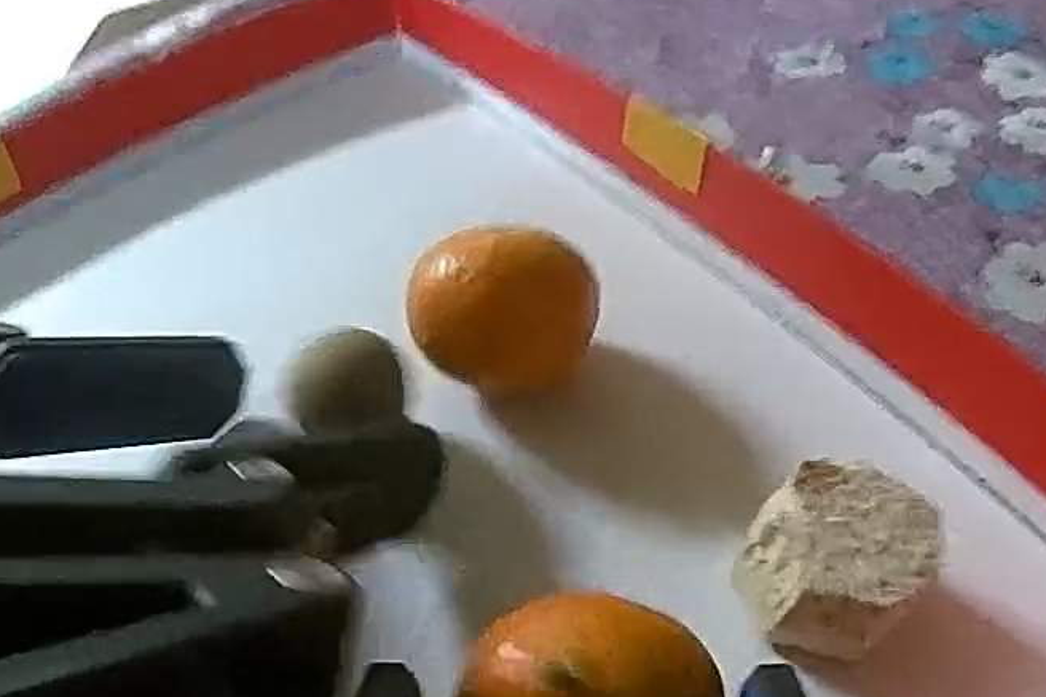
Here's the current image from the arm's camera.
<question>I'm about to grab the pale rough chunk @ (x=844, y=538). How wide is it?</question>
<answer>31 millimeters</answer>
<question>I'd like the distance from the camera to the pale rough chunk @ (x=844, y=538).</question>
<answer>135 millimeters</answer>
